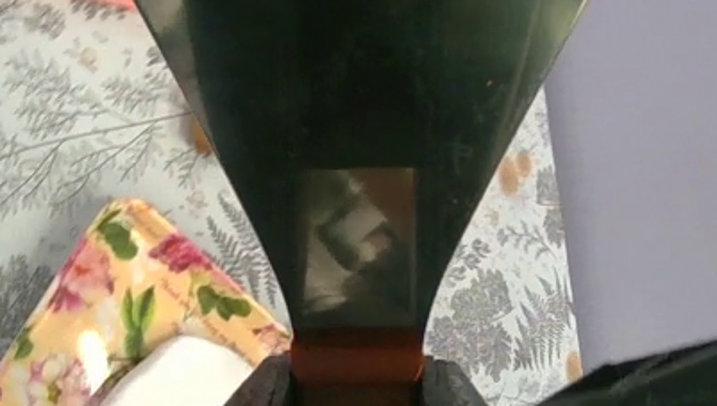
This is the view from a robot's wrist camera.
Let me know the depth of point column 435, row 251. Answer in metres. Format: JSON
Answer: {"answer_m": 0.103}
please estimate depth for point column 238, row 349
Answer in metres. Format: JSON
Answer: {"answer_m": 0.469}
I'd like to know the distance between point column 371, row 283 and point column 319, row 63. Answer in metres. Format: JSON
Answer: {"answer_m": 0.040}
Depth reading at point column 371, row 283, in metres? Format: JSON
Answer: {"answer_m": 0.109}
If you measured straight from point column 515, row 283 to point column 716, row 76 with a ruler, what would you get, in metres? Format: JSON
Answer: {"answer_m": 0.286}
